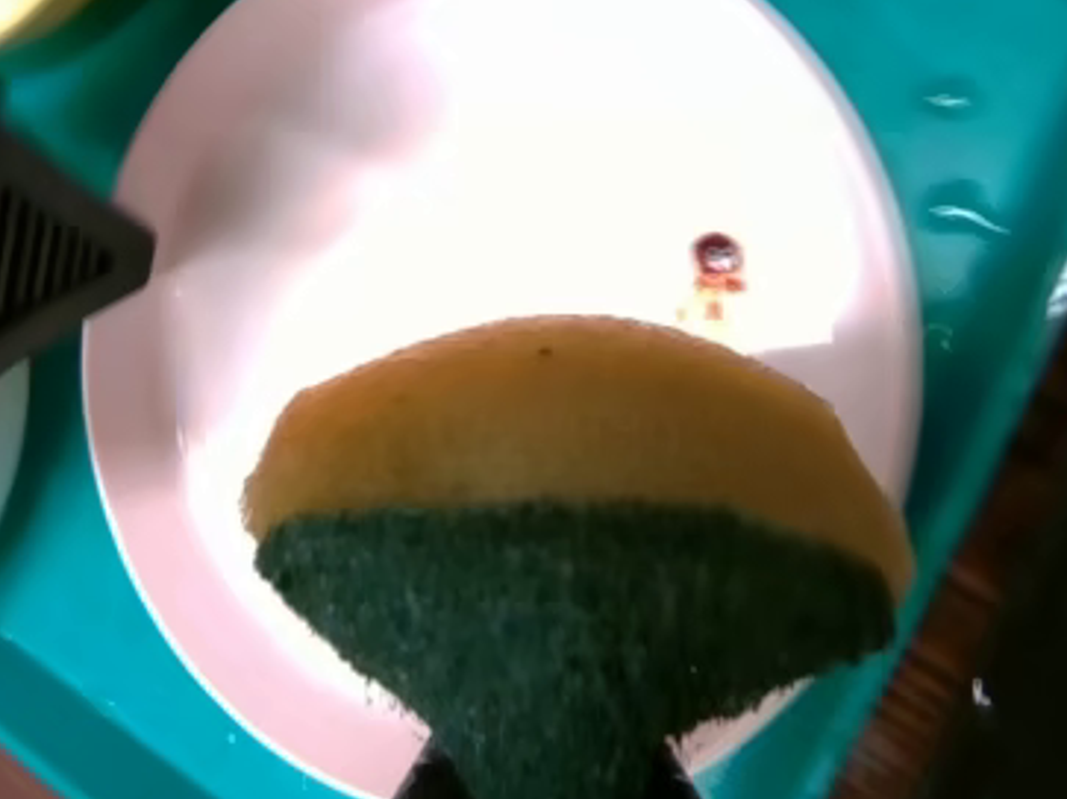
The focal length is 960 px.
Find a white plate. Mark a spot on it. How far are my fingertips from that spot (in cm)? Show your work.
Where the fingertips would meet: pixel (542, 725), depth ~ 9.5 cm
White plate: pixel (498, 101), depth ~ 20.5 cm
Ahead = object depth - fingertip depth = 20.5 - 9.5 = 11.0 cm
Right of the fingertips ~ -1.0 cm
Down from the fingertips ~ -9.4 cm
Straight-line distance = sqrt(ahead**2 + right**2 + down**2) = sqrt(11.0**2 + (-1.0)**2 + (-9.4)**2) = 14.5 cm
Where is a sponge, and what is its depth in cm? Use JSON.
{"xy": [574, 527], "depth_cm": 6.6}
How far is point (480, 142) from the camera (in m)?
0.207
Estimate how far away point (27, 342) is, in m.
0.184
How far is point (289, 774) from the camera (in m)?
0.233
